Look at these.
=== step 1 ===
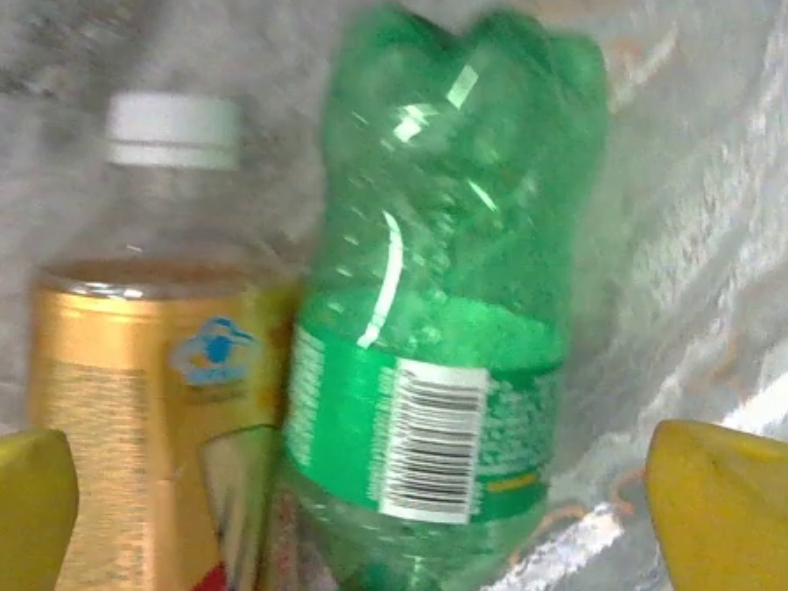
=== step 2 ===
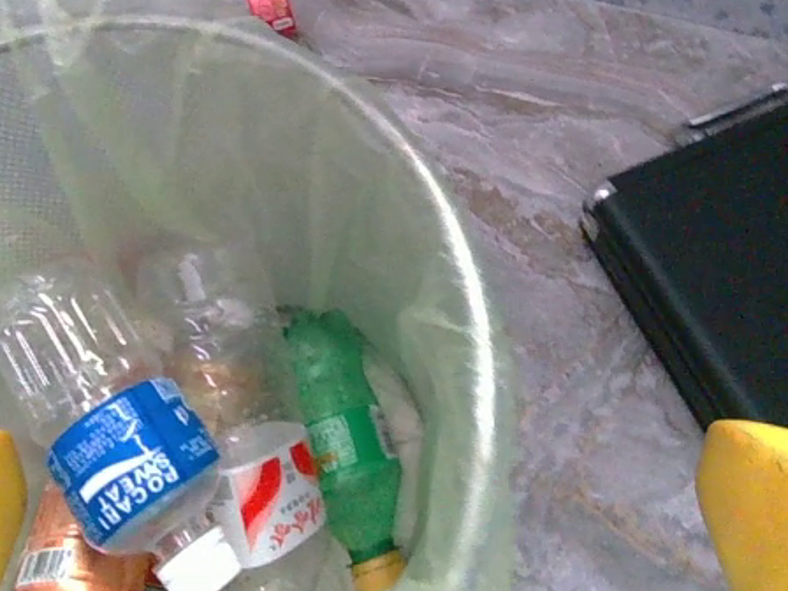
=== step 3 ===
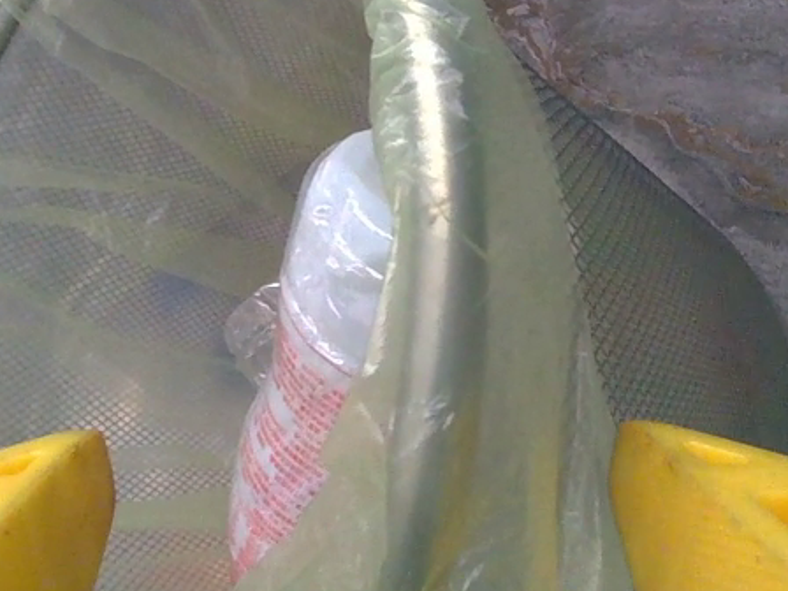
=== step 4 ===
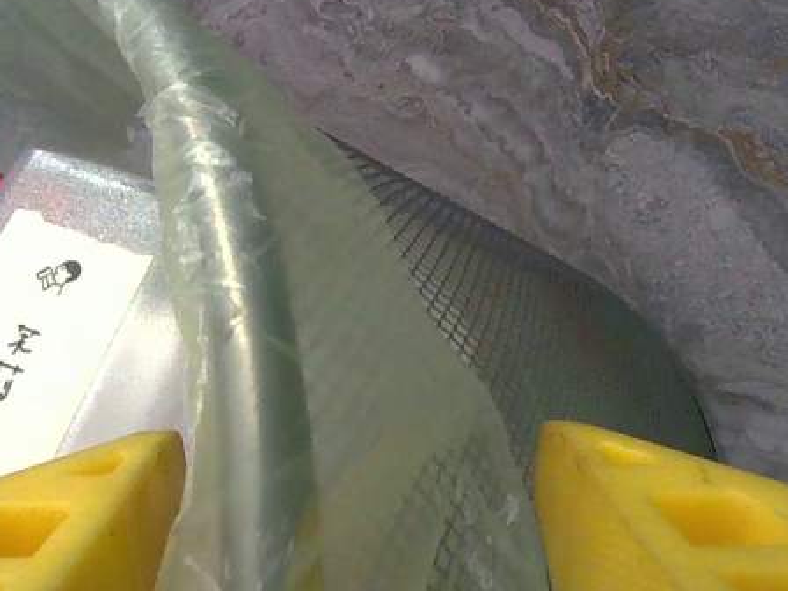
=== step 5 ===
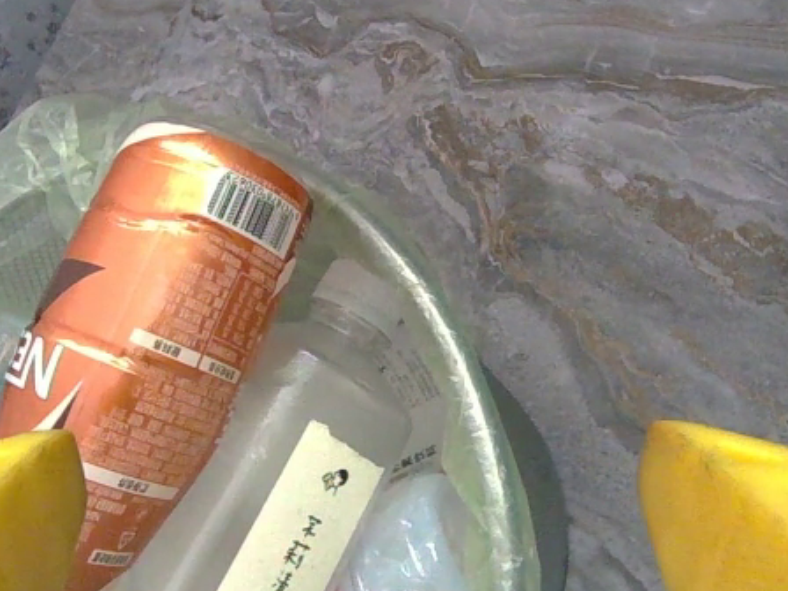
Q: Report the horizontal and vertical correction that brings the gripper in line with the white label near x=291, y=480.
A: 0.7 in to the left / 3.1 in down.
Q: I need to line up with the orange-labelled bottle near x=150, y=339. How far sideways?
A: 1.9 in to the left.
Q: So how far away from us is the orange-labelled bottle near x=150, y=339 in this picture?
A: Approx. 6.3 in.
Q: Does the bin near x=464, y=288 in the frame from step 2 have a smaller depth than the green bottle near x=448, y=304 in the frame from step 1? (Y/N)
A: N.
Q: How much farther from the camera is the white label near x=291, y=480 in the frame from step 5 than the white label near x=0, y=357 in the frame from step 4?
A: 2.3 in.
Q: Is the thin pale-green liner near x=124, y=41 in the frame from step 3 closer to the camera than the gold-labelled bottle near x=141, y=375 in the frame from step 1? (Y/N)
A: N.
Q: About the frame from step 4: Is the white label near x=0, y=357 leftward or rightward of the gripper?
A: Left.
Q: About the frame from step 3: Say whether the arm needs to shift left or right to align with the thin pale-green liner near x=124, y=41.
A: Left.
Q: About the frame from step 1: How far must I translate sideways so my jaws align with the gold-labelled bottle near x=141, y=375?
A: 1.8 in to the left.
